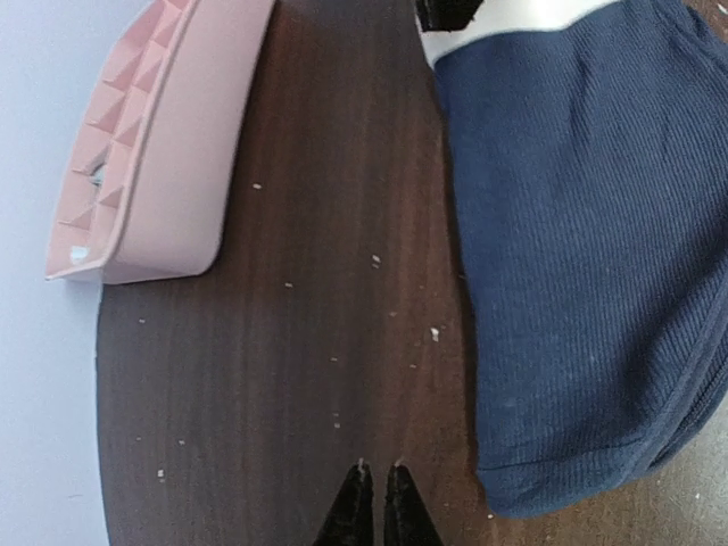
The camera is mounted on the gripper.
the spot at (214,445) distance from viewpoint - 23.2 cm
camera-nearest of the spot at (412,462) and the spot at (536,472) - the spot at (536,472)
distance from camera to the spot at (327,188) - 21.3 cm
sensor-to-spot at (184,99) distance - 21.3 cm
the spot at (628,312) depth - 11.8 cm
